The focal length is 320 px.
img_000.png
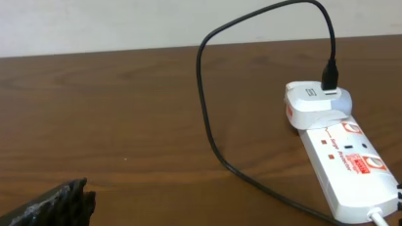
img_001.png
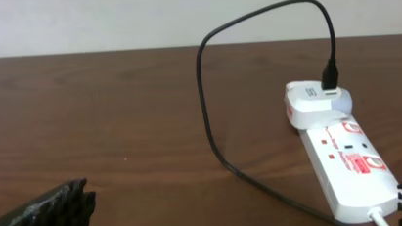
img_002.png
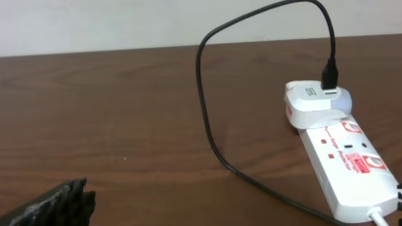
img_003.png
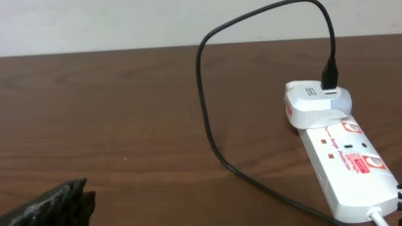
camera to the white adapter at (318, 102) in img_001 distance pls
326 mm.
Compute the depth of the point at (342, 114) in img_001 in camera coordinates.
329 mm.
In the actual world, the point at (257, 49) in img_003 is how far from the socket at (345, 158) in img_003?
324 mm.
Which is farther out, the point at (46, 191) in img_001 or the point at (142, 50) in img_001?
The point at (142, 50) in img_001.
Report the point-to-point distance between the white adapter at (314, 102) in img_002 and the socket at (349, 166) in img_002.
77 mm.
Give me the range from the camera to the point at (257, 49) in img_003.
570 mm.
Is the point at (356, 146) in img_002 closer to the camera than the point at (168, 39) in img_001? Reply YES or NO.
YES.
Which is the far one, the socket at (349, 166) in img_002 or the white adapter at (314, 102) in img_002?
The white adapter.
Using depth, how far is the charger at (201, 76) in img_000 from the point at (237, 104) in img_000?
89 mm.
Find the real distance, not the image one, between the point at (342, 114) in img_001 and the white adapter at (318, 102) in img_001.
30 mm.
